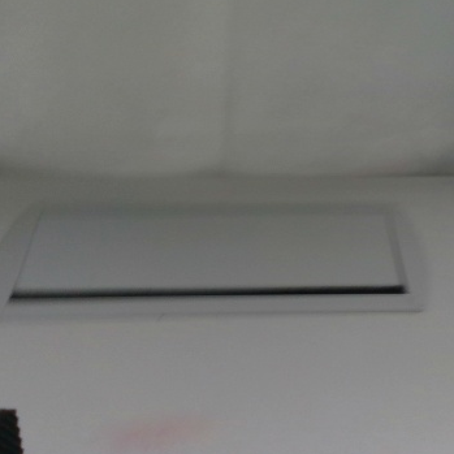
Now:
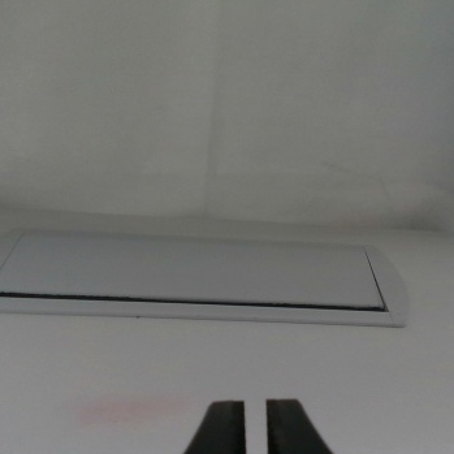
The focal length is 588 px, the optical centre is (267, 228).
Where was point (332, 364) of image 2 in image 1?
[350, 365]
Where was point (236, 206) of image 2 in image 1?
[252, 163]
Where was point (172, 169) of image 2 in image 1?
[183, 134]
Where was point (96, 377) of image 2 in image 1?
[126, 393]
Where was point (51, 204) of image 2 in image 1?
[64, 171]
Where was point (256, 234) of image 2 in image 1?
[275, 195]
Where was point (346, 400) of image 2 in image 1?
[364, 407]
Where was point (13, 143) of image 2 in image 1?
[16, 117]
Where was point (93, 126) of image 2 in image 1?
[95, 97]
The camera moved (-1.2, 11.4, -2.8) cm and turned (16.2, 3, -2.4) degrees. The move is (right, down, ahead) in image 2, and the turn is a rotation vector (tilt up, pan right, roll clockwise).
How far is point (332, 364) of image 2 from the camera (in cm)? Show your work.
Same point in image 1: (350, 365)
Lens distortion: small
Corrected for the turn = (350, 365) rotated by (-16.2, -3, 2.4) degrees = (316, 560)
Parallax in y = 560 - 364 = 196 px
Pixels from centre = 560 - 228 = 332 px
Depth = (focal length * move down - pixels from centre * move ahead) / parallax = (588 * 11.4 - 332 * (-2.8)) / 196 = (6703.2 - (-929.6)) / 196 = 7632.8 / 196 = 38.9 cm
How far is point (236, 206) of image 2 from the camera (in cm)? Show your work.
Same point in image 1: (252, 163)
Lens distortion: small
Corrected for the turn = (252, 163) rotated by (-16.2, -3, 2.4) degrees = (220, 329)
Parallax in y = 329 - 206 = 123 px
Pixels from centre = 329 - 228 = 101 px
Depth = (focal length * move down - pixels from centre * move ahead) / parallax = (588 * 11.4 - 101 * (-2.8)) / 123 = (6703.2 - (-282.8)) / 123 = 6986 / 123 = 56.8 cm
